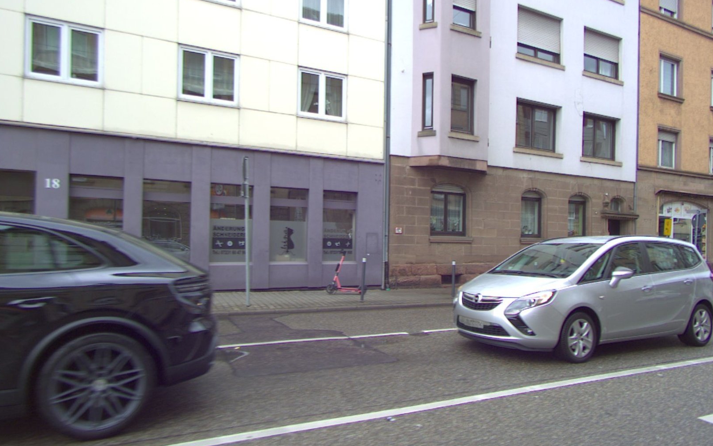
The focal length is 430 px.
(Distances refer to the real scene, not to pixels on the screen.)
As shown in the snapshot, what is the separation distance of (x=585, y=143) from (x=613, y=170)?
2617 mm

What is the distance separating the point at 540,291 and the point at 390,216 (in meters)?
8.14

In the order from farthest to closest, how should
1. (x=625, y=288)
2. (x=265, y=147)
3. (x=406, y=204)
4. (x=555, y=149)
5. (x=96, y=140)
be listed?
(x=555, y=149)
(x=406, y=204)
(x=265, y=147)
(x=96, y=140)
(x=625, y=288)

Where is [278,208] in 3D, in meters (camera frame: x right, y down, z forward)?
(-3.95, -0.73, 21.91)

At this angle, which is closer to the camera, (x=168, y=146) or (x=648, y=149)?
(x=168, y=146)

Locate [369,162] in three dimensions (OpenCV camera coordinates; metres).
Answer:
(0.39, -1.78, 13.26)

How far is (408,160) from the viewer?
13969mm

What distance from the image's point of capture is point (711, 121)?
72.3 feet

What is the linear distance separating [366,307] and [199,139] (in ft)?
19.3

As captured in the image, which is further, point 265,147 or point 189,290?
point 265,147

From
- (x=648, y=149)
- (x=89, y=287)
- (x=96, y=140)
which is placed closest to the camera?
(x=89, y=287)

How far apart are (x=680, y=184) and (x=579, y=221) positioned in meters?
6.91

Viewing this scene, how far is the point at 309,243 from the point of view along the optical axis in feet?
40.6

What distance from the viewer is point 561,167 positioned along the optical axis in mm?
17140

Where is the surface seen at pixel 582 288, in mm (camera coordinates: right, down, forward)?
(2941, 818, 5711)

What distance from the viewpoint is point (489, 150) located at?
15478mm

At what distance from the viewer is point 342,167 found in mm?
12894

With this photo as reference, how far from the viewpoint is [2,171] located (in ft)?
40.2

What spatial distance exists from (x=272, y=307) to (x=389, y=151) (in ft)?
21.1

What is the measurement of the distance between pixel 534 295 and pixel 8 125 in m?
11.0

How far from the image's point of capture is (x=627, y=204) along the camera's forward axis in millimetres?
18936

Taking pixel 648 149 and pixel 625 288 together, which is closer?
pixel 625 288

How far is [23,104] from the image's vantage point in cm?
951
